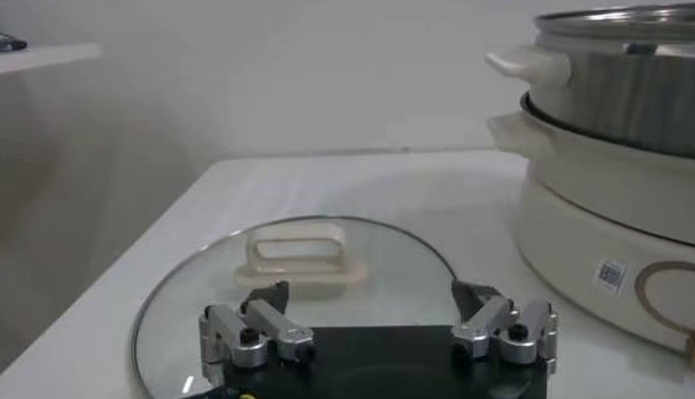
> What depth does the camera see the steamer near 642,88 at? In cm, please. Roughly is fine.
approx. 24 centimetres
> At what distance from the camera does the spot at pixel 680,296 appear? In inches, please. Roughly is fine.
approx. 10 inches
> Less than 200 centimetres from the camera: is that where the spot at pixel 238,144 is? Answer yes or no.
yes
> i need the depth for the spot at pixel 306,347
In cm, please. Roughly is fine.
approx. 15 centimetres
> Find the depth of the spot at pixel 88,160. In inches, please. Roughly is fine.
approx. 30 inches
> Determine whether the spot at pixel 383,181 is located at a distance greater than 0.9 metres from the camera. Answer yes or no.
no
